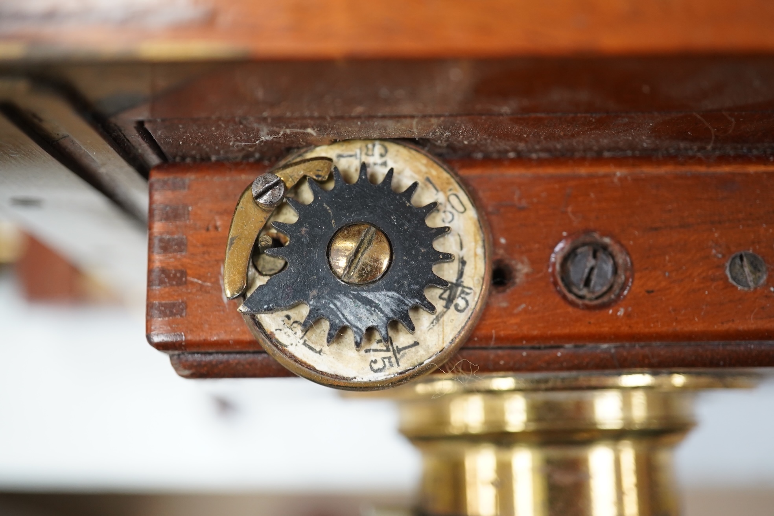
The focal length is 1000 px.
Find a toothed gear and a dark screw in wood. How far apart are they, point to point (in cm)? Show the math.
Toothed gear: at (340, 293), depth ~ 11.7 cm
Dark screw in wood: at (588, 271), depth ~ 12.4 cm
Offset across the image ~ 3.1 cm
Depth offset = 12.4 - 11.7 = 0.7 cm
Distance = sqrt(offset across the image**2 + depth offset**2) = sqrt(3.1**2 + 0.7**2) = 3.2 cm
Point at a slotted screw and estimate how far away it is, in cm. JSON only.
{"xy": [359, 254], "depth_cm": 11.7}
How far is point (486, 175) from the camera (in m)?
0.126
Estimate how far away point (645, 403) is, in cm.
15.1
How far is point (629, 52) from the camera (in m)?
0.099
